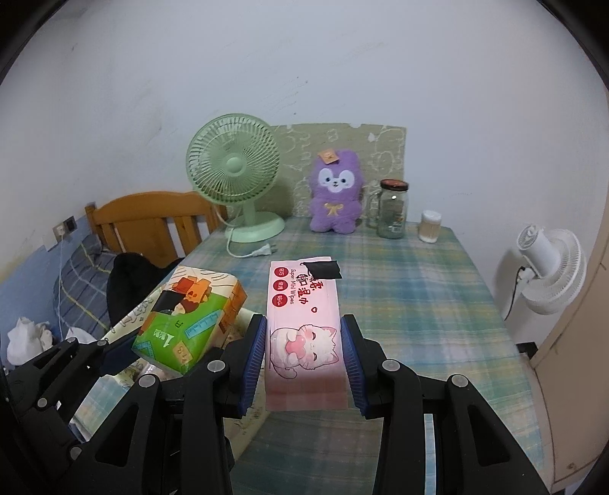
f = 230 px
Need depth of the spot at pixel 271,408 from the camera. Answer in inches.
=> roughly 3.8 inches
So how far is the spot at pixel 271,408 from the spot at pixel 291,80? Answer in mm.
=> roughly 681 millimeters
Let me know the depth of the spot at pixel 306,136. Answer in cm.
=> roughly 57.6 centimeters
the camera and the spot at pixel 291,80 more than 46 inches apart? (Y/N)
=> N
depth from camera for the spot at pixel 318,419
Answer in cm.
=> roughly 22.1 centimeters
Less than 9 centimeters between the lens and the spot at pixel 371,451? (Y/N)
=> N
